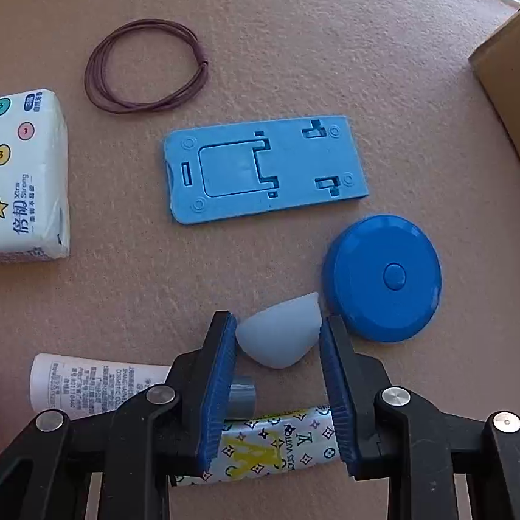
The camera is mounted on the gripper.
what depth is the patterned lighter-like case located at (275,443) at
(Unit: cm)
About 10.6 cm
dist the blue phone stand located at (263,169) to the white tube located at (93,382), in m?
About 0.095 m
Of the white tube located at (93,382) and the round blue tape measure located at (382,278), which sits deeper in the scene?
The round blue tape measure
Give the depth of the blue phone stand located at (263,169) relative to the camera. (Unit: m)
About 0.139 m
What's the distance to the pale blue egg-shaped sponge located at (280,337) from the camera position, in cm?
About 12.1 cm
